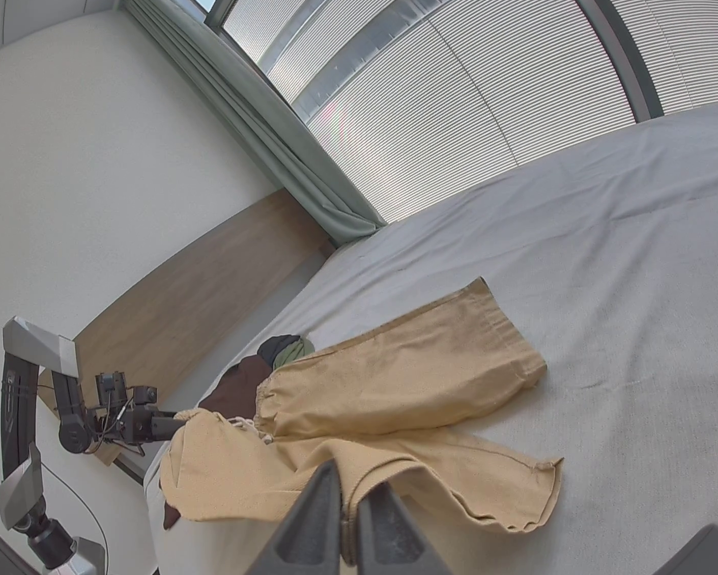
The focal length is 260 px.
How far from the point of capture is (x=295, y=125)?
1.162 m

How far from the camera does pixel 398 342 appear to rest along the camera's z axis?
403 mm

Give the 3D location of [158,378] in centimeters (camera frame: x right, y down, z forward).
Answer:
(-72.4, 30.8, 75.9)

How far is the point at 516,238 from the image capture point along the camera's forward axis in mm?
470

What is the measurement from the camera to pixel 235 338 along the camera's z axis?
1.021 metres

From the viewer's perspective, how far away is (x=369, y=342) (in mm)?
456

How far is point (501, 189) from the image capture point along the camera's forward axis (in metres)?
0.779

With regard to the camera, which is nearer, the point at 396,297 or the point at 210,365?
the point at 396,297

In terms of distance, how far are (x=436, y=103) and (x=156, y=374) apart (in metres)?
1.532

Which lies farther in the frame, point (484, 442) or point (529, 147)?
point (529, 147)

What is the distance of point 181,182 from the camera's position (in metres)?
1.055

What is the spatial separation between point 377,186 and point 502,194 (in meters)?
0.703

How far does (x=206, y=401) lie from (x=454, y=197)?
3.580 feet

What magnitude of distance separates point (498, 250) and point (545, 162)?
57.6 centimetres

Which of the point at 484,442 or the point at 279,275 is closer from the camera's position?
the point at 484,442

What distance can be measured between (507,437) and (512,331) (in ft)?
0.431

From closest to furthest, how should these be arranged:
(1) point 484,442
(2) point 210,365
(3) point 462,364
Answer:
(1) point 484,442 < (3) point 462,364 < (2) point 210,365

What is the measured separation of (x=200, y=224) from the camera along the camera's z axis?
1075 mm

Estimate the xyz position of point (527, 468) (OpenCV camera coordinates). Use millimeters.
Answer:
(138, 139, 159)

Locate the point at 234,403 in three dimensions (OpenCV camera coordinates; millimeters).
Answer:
(-274, 249, 506)

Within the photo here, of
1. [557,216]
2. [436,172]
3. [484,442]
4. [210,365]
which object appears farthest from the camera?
[436,172]

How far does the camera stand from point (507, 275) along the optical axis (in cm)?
39.6
